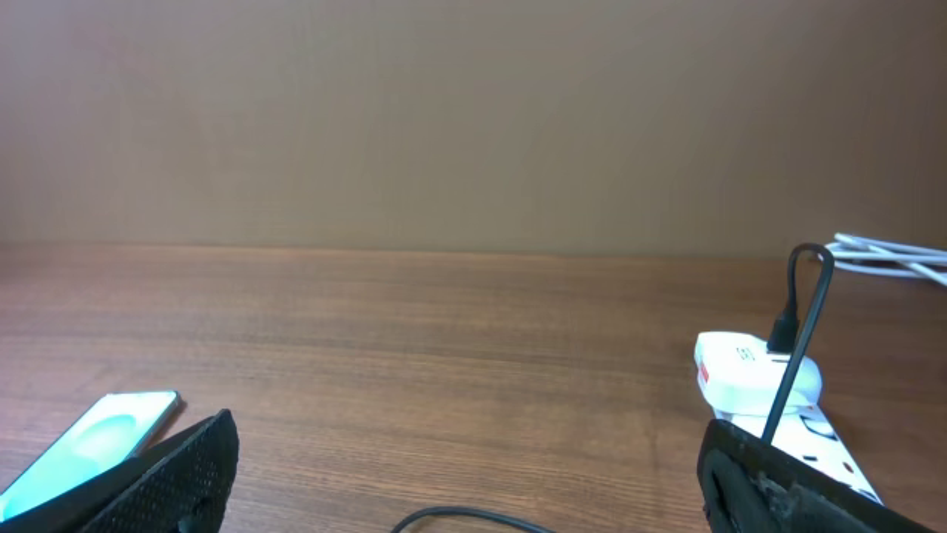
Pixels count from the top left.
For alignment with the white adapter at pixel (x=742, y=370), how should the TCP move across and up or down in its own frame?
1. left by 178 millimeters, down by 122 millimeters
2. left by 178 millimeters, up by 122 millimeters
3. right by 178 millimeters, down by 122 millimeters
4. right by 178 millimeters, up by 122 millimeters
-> 3.
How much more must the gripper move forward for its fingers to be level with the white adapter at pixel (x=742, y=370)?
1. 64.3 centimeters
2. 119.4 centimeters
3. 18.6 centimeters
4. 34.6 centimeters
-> 3.
